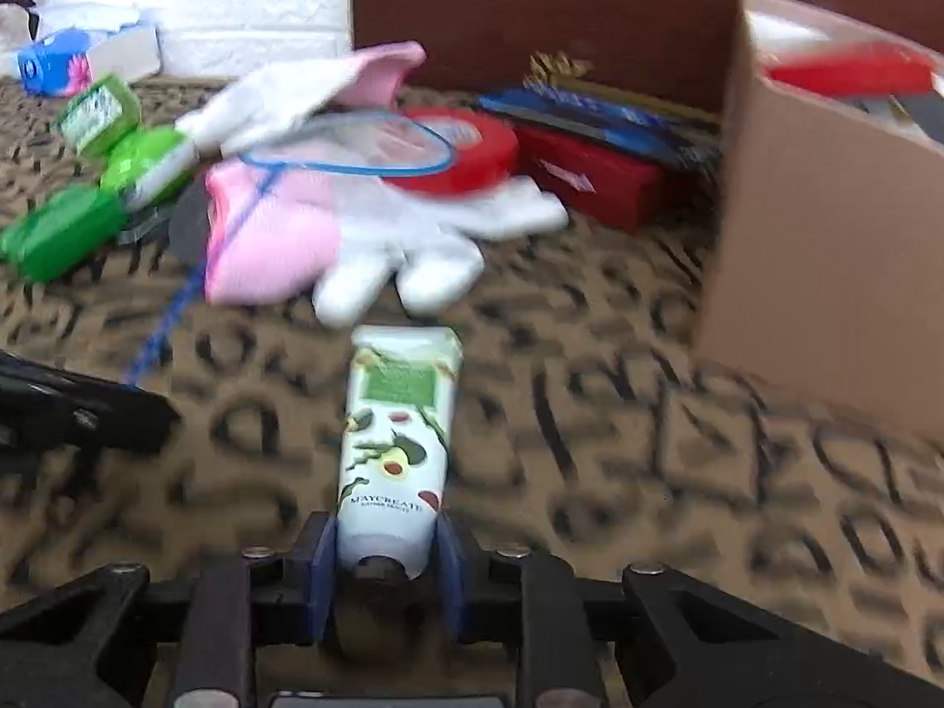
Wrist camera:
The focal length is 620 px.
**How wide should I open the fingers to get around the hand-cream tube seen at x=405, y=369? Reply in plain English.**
2.7cm, roughly.

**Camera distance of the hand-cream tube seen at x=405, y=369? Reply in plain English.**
Roughly 17.0cm from the viewpoint.

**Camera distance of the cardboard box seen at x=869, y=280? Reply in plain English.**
Its depth is about 16.4cm.

